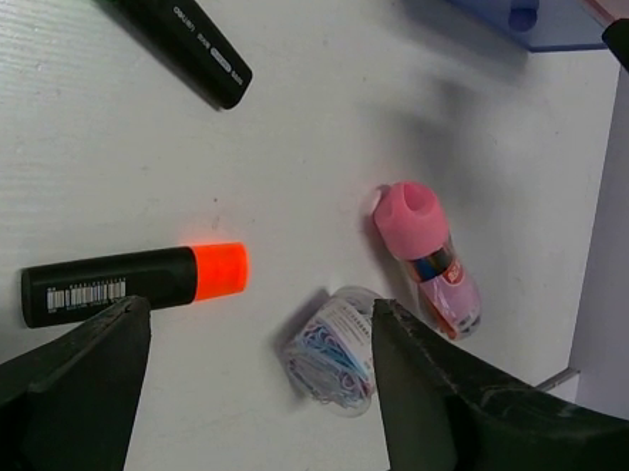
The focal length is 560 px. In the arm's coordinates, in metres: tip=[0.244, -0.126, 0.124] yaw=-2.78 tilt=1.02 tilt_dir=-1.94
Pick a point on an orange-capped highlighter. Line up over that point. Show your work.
Orange-capped highlighter: pixel (59, 292)
Going straight down, the gripper lands at: (61, 251)
Error right in the image ~ -0.007 m
Error up in the image ~ -0.013 m
Image right, in the arm's axes = (cos(yaw), sin(yaw)) = (cos(-2.78), sin(-2.78)) = (-0.935, -0.354)
Image up, in the arm's axes = (-sin(yaw), cos(yaw)) = (0.354, -0.935)
Move = error right * image right + error up * image up = -0.007 * (-0.935, -0.354) + (-0.013) * (0.354, -0.935) = (0.002, 0.015) m
Target = tip + move = (0.244, -0.126) + (0.002, 0.015) = (0.246, -0.111) m
Length of the move = sqrt(0.002**2 + 0.015**2) = 0.015 m
Lined up before moving (within 0.02 m)? 0.015 < 0.02, so yes
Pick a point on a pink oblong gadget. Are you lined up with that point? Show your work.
Pink oblong gadget: pixel (410, 219)
Going straight down, the gripper lands at: (61, 251)
Error right in the image ~ 0.213 m
Error up in the image ~ -0.008 m (measured parallel to the ground, though from here the point appears above the landing spot)
Image right, in the arm's axes = (cos(yaw), sin(yaw)) = (cos(-2.78), sin(-2.78)) = (-0.935, -0.354)
Image up, in the arm's axes = (-sin(yaw), cos(yaw)) = (0.354, -0.935)
Move = error right * image right + error up * image up = 0.213 * (-0.935, -0.354) + (-0.008) * (0.354, -0.935) = (-0.202, -0.068) m
Target = tip + move = (0.244, -0.126) + (-0.202, -0.068) = (0.042, -0.194) m
Length of the move = sqrt((-0.202)**2 + (-0.068)**2) = 0.213 m
Lined up (within 0.02 m)? 0.213 >= 0.02, so no
